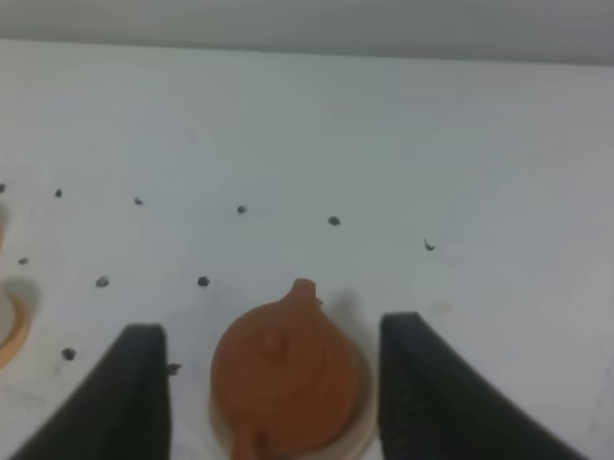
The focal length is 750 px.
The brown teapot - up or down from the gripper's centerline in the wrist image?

down

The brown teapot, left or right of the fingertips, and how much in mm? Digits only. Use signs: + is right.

23

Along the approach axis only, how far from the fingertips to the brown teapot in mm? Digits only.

248

